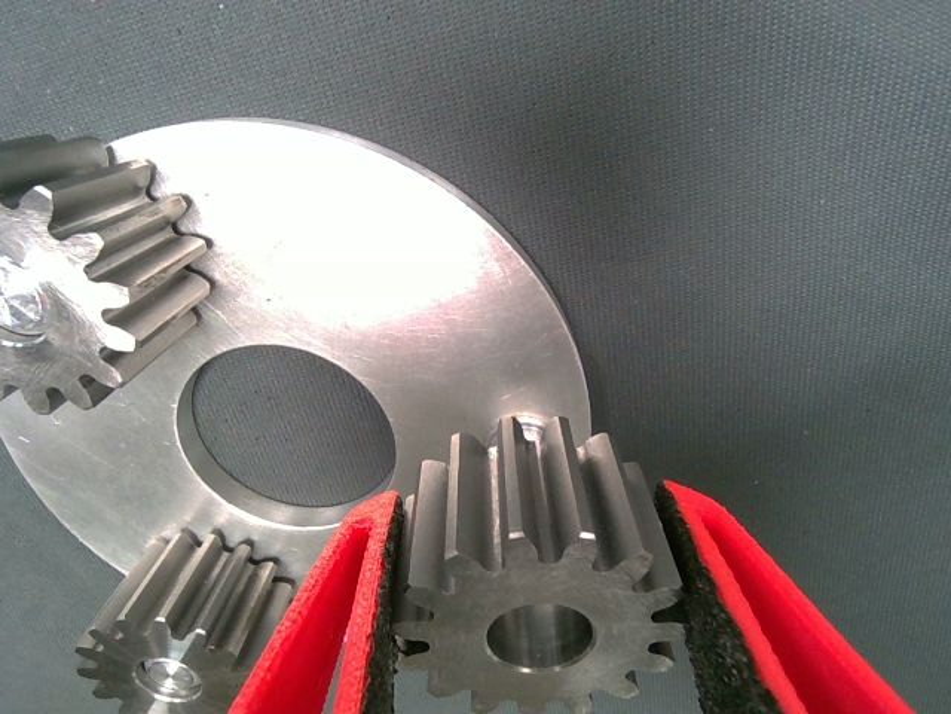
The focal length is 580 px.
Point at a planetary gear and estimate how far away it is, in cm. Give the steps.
Location: (540, 580)
Edges: (400, 565), (673, 565)
Size in the image = 673 - 400 = 273 px
True size ~ 3.8 cm
Distance = focal length * true size / size in the image = 580 * 3.8 / 273 = 8.1 cm
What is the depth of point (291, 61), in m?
0.100
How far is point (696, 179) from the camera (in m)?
0.107
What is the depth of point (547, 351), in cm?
11.8
